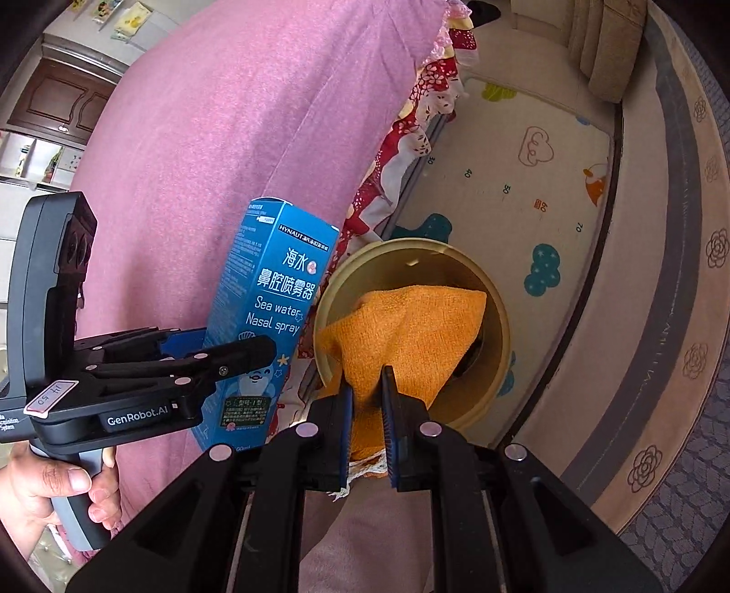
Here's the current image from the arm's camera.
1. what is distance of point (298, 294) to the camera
roughly 0.163 m
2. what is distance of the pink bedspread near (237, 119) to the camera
roughly 0.197 m
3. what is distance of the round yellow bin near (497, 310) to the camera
roughly 0.327 m
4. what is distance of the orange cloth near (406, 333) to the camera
roughly 0.139 m
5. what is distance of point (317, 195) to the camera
roughly 0.316 m
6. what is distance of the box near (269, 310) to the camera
roughly 0.153 m
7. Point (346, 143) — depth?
roughly 0.297 m
